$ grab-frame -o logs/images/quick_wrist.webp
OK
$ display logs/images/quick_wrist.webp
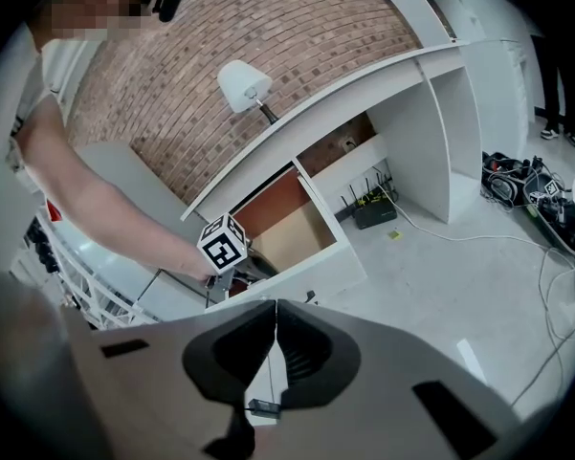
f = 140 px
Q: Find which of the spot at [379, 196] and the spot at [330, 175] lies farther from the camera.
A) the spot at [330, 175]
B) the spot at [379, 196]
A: B)
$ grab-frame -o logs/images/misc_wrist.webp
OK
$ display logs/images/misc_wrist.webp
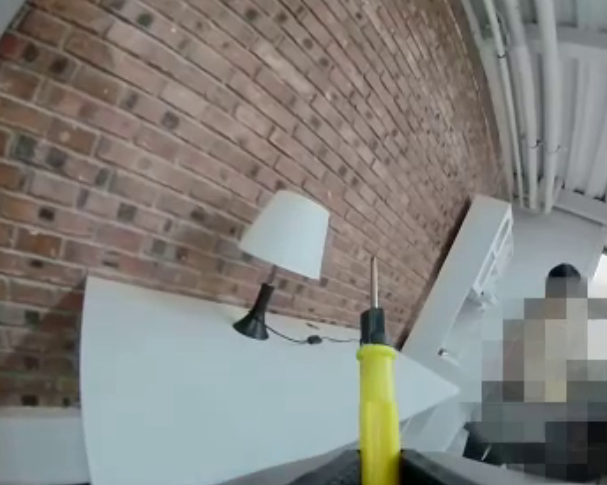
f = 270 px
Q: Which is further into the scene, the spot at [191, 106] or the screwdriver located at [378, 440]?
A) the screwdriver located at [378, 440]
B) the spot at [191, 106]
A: B)
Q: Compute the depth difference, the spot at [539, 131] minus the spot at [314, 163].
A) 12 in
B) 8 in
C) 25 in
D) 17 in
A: C)
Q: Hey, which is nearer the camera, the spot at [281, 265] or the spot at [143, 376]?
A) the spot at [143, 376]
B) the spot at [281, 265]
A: A)
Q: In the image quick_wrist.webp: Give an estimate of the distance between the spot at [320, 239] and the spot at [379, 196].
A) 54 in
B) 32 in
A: B)
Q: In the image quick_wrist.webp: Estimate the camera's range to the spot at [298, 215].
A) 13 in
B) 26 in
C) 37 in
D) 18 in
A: D)
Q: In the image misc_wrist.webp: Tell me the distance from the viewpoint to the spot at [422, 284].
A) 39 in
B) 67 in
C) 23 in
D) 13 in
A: B)
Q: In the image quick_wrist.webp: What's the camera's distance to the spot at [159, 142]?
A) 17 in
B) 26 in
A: B)
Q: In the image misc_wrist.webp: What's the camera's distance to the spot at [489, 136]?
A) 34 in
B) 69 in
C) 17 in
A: B)
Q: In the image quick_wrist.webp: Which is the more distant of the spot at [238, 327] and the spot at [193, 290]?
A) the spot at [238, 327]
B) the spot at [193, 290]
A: B)
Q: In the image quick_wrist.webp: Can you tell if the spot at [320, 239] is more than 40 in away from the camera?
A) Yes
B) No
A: B)
